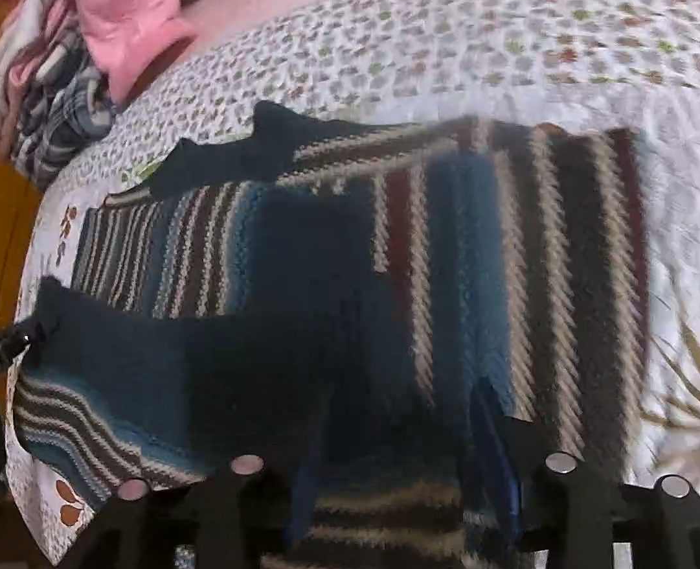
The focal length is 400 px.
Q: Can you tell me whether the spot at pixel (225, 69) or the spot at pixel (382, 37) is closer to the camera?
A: spot at pixel (382, 37)
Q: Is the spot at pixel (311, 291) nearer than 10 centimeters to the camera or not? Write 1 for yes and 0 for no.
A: 0
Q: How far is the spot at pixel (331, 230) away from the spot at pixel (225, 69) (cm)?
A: 27.1
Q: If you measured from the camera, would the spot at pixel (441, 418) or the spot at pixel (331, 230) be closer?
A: spot at pixel (441, 418)
